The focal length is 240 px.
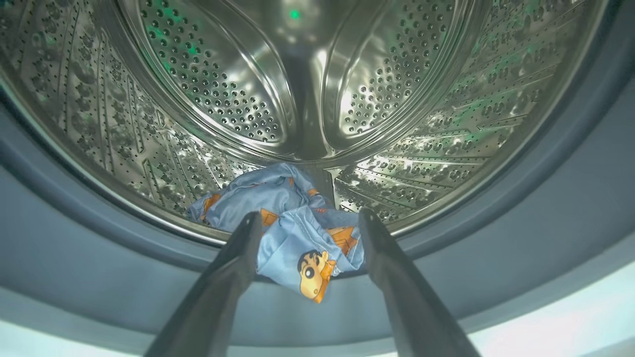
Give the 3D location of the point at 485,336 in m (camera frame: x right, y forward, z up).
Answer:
(0.106, 0.148, -0.104)

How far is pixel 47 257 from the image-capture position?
10.8 centimetres

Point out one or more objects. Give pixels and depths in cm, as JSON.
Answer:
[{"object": "steel drum", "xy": [223, 75], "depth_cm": 39.4}, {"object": "light blue printed garment", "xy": [283, 233], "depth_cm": 19.6}, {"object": "grey gasket", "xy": [546, 198], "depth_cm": 13.7}]

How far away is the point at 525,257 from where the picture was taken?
0.136 meters

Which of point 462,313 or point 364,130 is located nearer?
point 462,313

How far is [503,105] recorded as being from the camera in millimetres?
295

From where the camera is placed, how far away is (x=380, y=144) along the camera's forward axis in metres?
0.458

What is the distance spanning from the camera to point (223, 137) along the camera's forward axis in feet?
1.483

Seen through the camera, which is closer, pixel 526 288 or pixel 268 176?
pixel 526 288

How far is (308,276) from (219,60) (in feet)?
1.159

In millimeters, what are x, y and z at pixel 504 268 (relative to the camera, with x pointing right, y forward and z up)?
(112, 143, -58)

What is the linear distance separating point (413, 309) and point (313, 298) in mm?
129

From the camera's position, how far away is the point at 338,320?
0.537 ft

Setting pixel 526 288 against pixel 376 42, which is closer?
pixel 526 288

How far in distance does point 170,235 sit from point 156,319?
0.222ft

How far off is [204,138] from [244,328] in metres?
0.348

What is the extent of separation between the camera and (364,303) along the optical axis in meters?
0.173

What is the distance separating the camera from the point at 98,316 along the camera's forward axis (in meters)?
0.112
